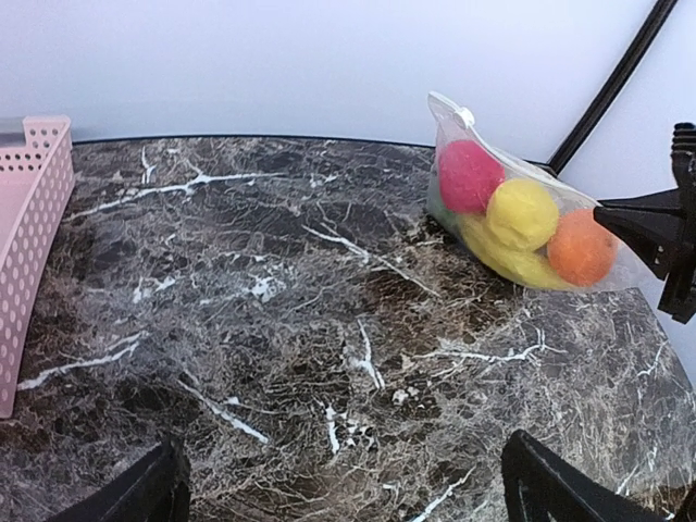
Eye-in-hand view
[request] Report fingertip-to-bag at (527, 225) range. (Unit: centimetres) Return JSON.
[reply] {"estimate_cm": 29.0}
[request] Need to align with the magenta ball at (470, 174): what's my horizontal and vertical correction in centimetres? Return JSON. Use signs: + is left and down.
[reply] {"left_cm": -12.4, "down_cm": -2.6}
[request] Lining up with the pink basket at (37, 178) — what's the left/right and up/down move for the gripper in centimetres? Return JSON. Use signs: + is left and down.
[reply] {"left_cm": 26.1, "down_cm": -5.4}
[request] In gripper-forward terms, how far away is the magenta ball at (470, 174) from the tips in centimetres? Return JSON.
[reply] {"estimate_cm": 28.6}
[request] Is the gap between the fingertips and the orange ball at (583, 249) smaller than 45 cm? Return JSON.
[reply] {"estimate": true}
